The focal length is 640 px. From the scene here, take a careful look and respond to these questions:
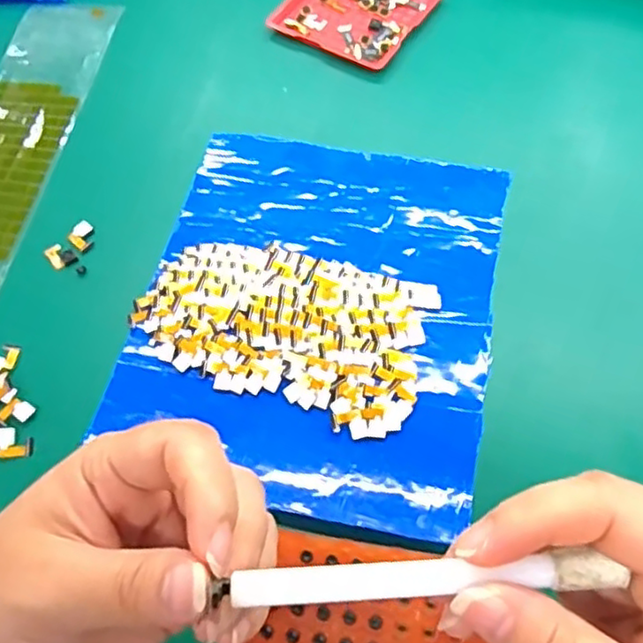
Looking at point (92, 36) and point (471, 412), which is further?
point (92, 36)

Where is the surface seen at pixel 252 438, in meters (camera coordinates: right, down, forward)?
(-0.035, 0.059, 0.331)

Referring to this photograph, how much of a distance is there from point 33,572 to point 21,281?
243mm

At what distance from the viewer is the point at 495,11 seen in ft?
1.528

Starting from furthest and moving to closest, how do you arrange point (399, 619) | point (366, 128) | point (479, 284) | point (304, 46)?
1. point (304, 46)
2. point (366, 128)
3. point (479, 284)
4. point (399, 619)

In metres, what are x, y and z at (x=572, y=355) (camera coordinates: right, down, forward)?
(0.136, 0.018, 0.346)

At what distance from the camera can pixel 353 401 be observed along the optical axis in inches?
13.03

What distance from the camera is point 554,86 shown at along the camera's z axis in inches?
17.27

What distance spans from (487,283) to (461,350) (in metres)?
0.046

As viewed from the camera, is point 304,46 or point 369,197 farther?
point 304,46

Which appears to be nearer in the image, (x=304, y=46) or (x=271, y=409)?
(x=271, y=409)

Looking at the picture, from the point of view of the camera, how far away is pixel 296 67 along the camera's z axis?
1.495ft

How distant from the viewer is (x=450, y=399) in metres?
0.331

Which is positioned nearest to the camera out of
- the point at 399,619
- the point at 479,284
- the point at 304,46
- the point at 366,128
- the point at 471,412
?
the point at 399,619

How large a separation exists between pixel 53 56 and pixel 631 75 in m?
0.413

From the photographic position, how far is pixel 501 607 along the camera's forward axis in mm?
160

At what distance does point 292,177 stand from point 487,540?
0.294 meters

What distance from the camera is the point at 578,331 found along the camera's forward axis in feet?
1.158

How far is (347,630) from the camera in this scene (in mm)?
222

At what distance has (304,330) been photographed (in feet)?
1.156

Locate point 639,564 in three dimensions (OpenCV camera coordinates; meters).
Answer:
(0.079, 0.060, 0.159)

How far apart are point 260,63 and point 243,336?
22.2 centimetres
